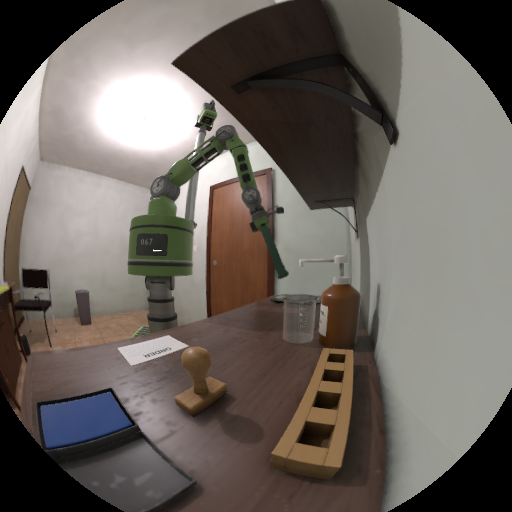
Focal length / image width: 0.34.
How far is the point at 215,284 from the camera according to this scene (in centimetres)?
210.1

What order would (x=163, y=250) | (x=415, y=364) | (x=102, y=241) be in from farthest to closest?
(x=102, y=241) → (x=163, y=250) → (x=415, y=364)

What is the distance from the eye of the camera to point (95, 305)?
206.2cm

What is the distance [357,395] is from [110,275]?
3619 millimetres

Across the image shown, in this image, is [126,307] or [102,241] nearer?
[102,241]

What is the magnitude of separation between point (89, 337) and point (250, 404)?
8.348 feet

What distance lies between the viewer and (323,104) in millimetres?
227

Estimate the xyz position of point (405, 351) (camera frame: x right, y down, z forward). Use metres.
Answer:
(0.143, 0.091, 0.103)

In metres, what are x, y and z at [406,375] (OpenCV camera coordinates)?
(0.133, 0.105, 0.085)

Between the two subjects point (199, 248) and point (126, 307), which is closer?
point (199, 248)

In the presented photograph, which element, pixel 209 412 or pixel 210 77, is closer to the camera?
pixel 209 412

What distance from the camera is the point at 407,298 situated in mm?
124

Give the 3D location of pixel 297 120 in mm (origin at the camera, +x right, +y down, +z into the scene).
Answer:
(89, -291, 286)

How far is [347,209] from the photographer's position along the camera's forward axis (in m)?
1.42

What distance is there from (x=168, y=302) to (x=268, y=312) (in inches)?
19.25

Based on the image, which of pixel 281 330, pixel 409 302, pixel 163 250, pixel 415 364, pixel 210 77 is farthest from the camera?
pixel 163 250

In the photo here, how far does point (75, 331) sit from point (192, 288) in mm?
1973

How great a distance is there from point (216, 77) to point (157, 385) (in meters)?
0.47

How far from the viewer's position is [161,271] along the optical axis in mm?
636

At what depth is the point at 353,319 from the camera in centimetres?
26.8

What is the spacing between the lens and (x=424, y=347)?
0.07 meters

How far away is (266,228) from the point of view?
2.041 ft

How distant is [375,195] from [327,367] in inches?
11.59
